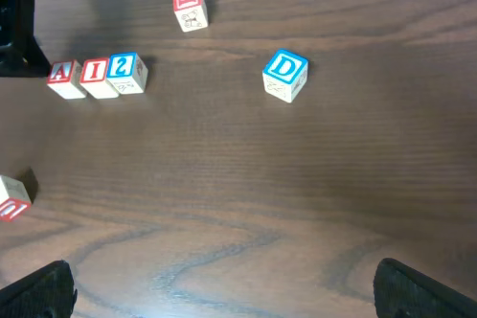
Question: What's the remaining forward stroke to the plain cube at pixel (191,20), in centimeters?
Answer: 30.3 cm or so.

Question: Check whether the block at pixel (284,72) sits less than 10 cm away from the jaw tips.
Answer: No

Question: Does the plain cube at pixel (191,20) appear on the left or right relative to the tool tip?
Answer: I'd say left.

